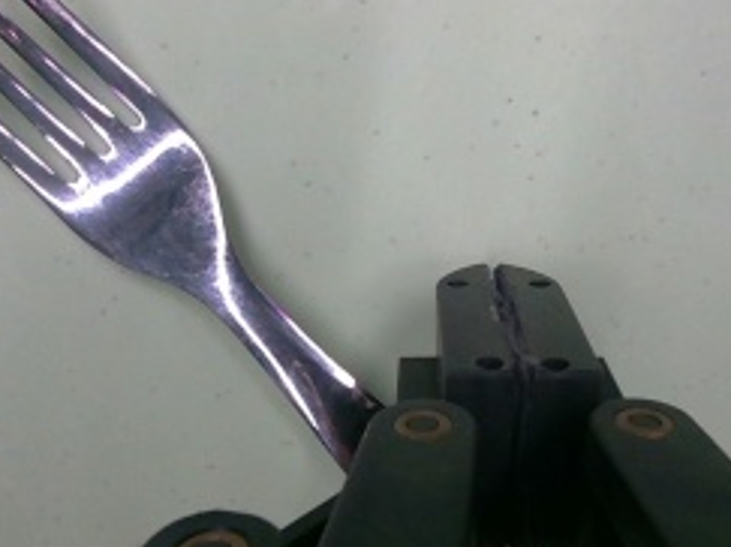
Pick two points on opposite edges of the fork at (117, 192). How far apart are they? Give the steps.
Real size: about 2.4 cm
Opposite edges: (78, 234), (182, 125)
Size in the image = sqrt((182 - 78)^2 + (234 - 125)^2) = 151 px
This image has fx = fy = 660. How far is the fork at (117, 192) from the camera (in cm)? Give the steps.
Depth = focal length * real size / size in the image = 660 * 2.4 / 151 = 10.5 cm
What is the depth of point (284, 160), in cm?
10.6
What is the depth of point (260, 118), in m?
0.10
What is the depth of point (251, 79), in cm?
10.4
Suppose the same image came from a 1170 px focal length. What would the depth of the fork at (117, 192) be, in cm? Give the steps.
Depth = focal length * real size / size in the image = 1170 * 2.4 / 151 = 18.6 cm
